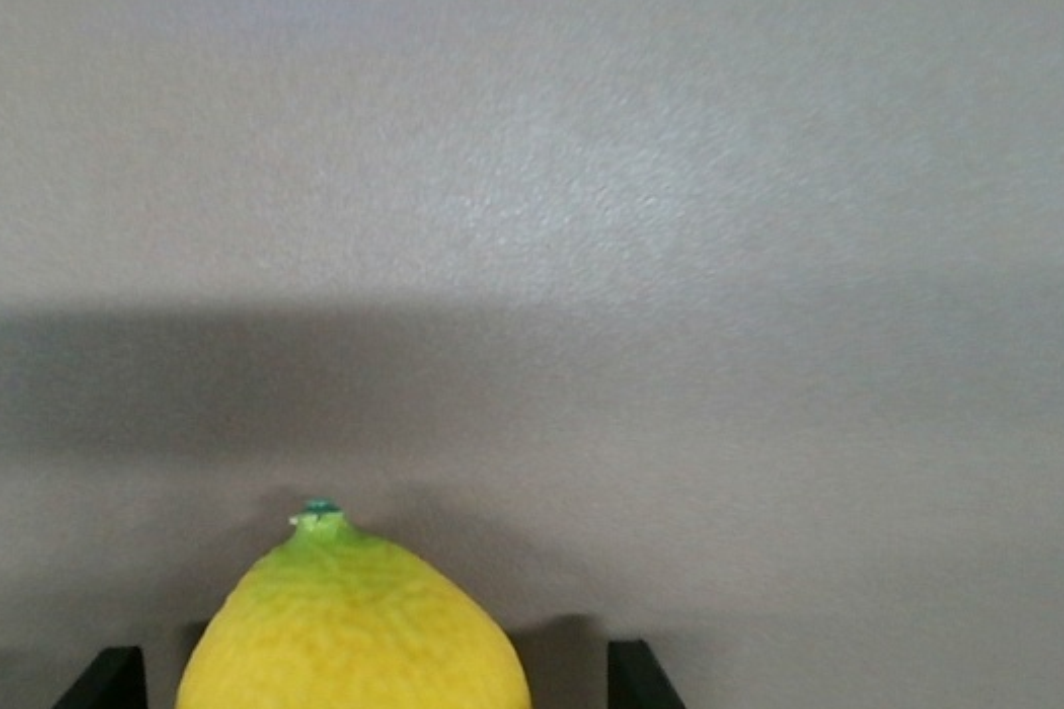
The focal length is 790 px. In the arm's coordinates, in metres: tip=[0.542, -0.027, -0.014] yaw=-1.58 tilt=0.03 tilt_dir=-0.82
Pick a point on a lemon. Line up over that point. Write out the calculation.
Lemon: pixel (357, 707)
Spot straight below the gripper: (378, 655)
Error right in the picture ~ -0.001 m
Error up in the picture ~ 0.019 m (measured in the arm's xy plane; from this camera angle, the point appears below the landing spot)
Picture right, in the arm's axes = (cos(yaw), sin(yaw)) = (cos(-1.58), sin(-1.58)) = (-0.009, -1.000)
Picture up, in the arm's axes = (-sin(yaw), cos(yaw)) = (1.000, -0.009)
Move = error right * picture right + error up * picture up = -0.001 * (-0.009, -1.000) + 0.019 * (1.000, -0.009) = (0.019, 0.001) m
New position = tip + move = (0.542, -0.027) + (0.019, 0.001) = (0.561, -0.026) m
Length of the move = sqrt(0.019**2 + 0.001**2) = 0.019 m
Lined up to begin with (within 0.02 m)? 0.019 < 0.02, so yes
